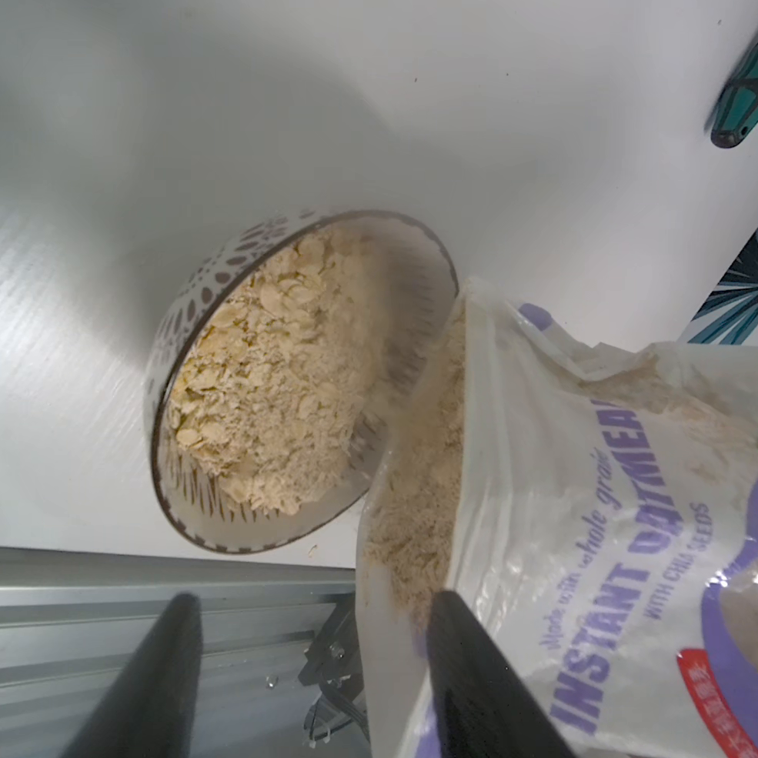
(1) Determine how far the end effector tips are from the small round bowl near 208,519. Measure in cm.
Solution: 7.4 centimetres
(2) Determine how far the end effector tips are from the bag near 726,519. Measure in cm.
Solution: 11.6 centimetres
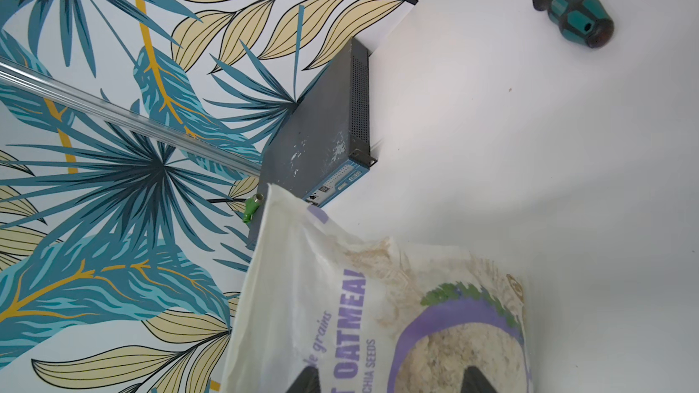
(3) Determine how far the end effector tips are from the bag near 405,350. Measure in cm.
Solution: 5.0 centimetres
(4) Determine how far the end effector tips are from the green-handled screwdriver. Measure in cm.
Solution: 29.2 centimetres
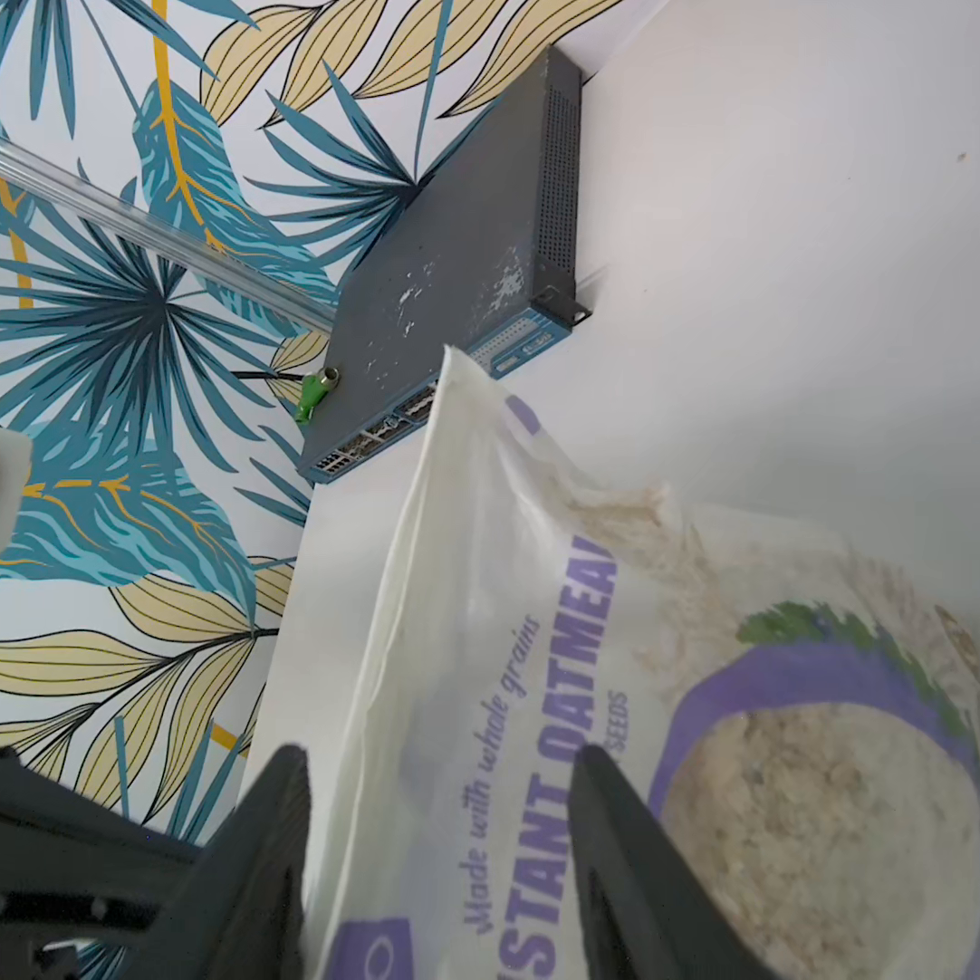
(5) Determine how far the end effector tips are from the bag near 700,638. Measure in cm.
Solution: 7.4 centimetres
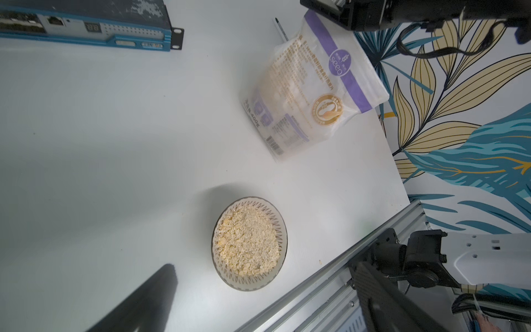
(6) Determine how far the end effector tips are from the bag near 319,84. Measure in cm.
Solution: 23.3 centimetres
